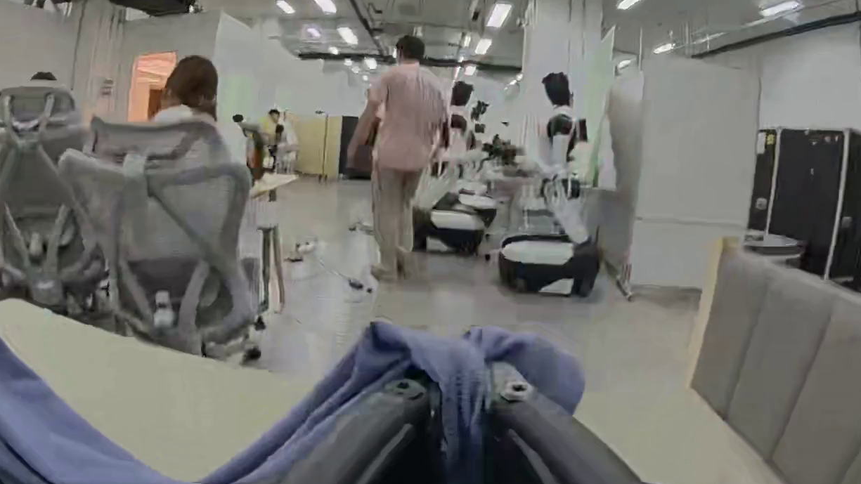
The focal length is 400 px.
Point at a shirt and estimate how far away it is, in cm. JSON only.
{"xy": [412, 97], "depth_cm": 253.9}
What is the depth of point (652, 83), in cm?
252.5
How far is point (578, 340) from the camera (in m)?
1.973
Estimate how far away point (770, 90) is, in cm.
564.3
